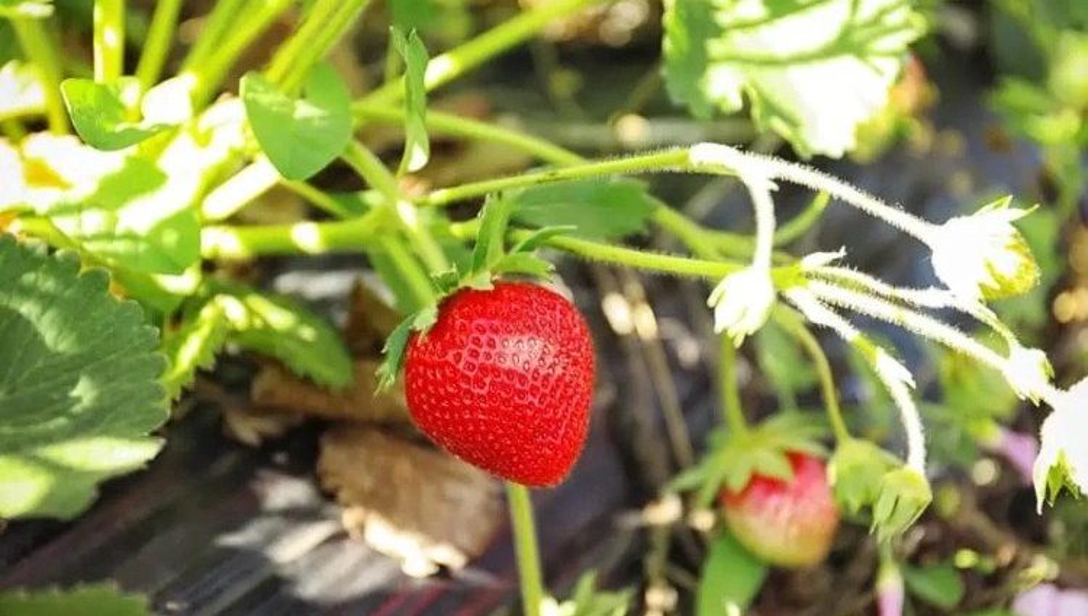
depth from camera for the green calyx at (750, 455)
Depth: 46.4 centimetres.

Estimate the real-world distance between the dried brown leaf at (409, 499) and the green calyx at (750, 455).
That's roughly 6.9 centimetres.

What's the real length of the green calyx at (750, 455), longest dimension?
3.3 centimetres.

